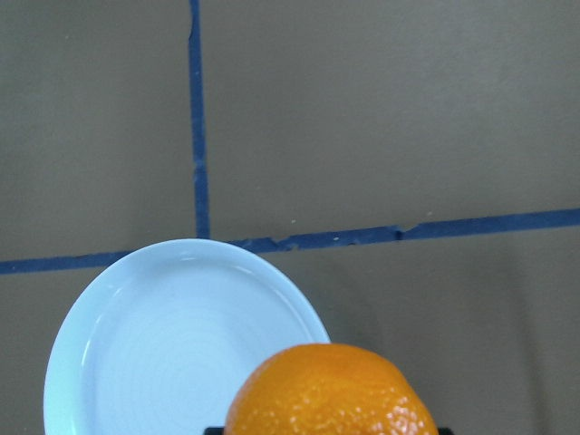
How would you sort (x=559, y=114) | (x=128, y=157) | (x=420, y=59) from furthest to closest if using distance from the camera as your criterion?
1. (x=128, y=157)
2. (x=420, y=59)
3. (x=559, y=114)

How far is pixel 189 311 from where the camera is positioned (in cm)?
26.4

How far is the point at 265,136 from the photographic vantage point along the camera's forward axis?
282 millimetres

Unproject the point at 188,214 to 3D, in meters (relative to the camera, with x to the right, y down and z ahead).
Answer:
(-0.070, -0.001, 0.284)

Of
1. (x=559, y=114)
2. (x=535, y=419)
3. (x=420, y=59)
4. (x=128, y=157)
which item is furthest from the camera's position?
(x=128, y=157)

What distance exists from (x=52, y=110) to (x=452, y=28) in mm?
296

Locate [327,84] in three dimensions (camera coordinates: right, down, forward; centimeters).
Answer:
(2.4, -8.8, 28.0)

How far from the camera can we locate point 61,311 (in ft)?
0.953

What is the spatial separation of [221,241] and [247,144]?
0.068m

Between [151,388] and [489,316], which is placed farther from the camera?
[151,388]

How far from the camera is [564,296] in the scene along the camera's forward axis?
0.228 m

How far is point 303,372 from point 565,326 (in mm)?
161

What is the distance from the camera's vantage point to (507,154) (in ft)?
0.813

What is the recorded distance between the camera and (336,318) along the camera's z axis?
251mm

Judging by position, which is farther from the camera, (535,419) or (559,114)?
(559,114)

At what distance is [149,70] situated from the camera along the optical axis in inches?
12.26

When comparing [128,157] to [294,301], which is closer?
[294,301]

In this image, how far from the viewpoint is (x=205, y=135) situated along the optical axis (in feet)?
0.957

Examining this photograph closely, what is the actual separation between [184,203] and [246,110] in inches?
3.02

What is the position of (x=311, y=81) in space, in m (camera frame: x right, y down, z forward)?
(0.014, -0.091, 0.283)

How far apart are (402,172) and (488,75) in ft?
0.263

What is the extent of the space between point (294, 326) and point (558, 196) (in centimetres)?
16.9

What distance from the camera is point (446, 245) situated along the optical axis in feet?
0.807
